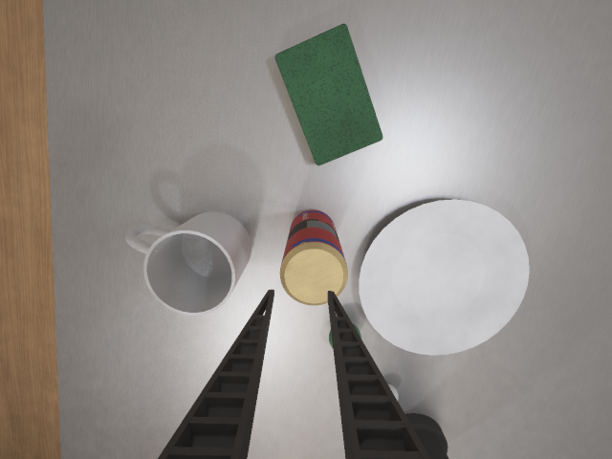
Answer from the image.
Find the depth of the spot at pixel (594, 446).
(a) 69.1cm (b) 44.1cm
b
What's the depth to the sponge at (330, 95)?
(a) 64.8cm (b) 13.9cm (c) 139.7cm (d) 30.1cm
d
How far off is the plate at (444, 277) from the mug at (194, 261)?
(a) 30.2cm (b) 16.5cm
a
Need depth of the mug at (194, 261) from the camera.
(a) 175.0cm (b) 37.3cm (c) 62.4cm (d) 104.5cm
b
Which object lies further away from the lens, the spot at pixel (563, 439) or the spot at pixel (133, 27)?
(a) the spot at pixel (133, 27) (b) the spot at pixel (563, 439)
b
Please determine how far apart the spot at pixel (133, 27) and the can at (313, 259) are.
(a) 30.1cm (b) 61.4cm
a
